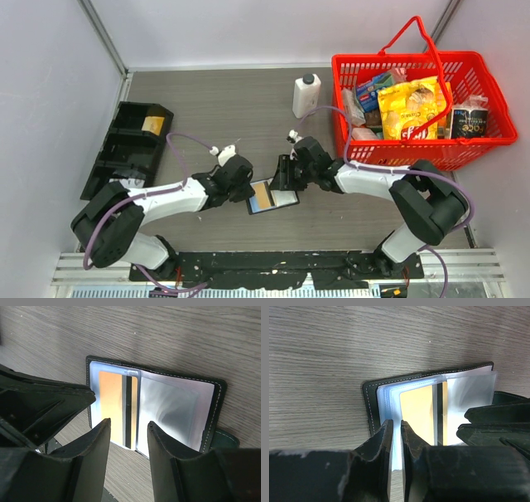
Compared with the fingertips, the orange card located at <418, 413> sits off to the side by 22 millimetres to the right.
